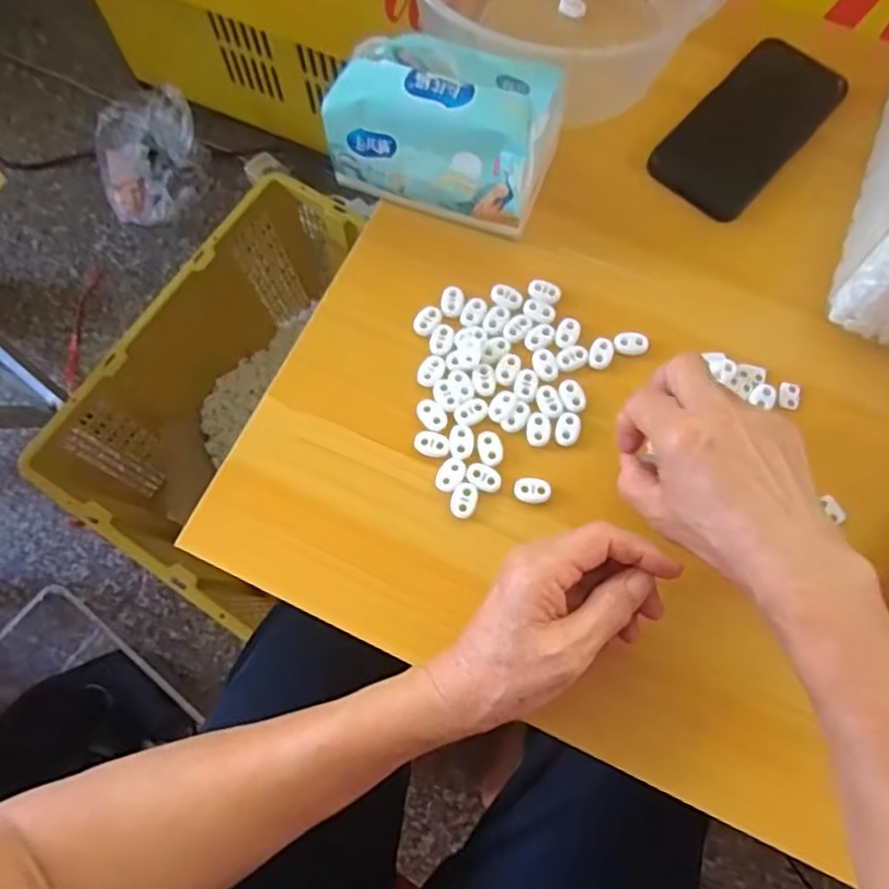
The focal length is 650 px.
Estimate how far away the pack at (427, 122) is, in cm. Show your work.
Edge pixels: (325, 93), (551, 161)
Actual span ≈ 16.2 cm
Apparent span = √((551 − 325)² + (161 − 93)²) = 236 px
Distance = focal length × actual span ÷ apparent span = 650 × 16.2 ÷ 236 = 44.6 cm
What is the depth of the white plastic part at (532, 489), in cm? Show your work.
Edge pixels: (512, 491), (551, 491)
Actual span ≈ 2.4 cm
Apparent span = 551 − 512 = 39 px
Distance = focal length × actual span ÷ apparent span = 650 × 2.4 ÷ 39 = 40.0 cm
